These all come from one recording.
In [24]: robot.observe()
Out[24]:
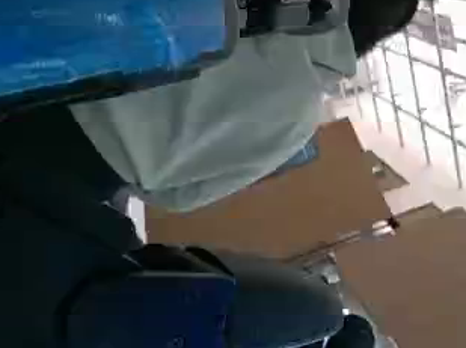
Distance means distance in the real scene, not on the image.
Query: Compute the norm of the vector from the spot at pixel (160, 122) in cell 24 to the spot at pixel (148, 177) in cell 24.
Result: 8.4 cm
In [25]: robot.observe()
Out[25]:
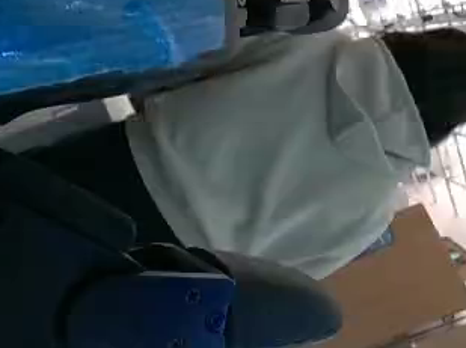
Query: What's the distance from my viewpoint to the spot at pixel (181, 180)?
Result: 83.8 cm
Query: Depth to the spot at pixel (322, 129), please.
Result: 82.5 cm
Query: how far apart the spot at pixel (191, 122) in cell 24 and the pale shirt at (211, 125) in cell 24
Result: 2.6 cm
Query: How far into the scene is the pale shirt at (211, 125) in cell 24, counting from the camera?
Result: 78.9 cm
